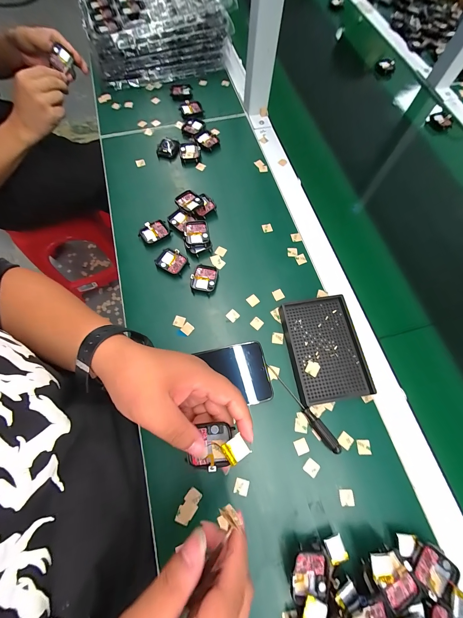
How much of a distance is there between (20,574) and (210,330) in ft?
0.872

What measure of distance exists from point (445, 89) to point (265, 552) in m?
0.935

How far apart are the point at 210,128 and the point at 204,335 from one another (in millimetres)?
428

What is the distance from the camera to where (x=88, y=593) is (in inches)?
8.06

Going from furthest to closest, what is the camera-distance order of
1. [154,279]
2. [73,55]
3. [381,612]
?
[73,55], [154,279], [381,612]

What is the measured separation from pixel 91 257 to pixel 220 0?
1022 mm

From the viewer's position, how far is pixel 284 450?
30.4 cm

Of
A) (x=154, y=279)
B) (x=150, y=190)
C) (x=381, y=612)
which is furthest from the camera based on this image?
(x=150, y=190)

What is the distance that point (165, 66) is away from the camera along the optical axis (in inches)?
20.70

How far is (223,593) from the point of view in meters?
0.165

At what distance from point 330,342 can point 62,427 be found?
31.1cm

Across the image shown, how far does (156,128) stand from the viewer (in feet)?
1.630

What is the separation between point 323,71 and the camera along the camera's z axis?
1207 mm

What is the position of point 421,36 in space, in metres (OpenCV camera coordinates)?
(0.490, -0.703, 0.637)

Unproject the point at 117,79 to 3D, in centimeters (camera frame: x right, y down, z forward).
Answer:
(-24.5, -49.2, 53.1)

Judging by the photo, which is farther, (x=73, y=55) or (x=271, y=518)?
(x=73, y=55)

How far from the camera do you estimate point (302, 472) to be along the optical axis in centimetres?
29.4

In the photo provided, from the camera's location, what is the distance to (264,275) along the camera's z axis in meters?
0.386

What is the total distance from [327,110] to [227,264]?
5.129 ft

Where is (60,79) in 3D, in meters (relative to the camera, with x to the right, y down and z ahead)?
(-0.354, -0.475, 0.513)

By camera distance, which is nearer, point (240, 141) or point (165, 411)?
point (165, 411)

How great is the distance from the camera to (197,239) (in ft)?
1.274

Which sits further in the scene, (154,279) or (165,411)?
(154,279)
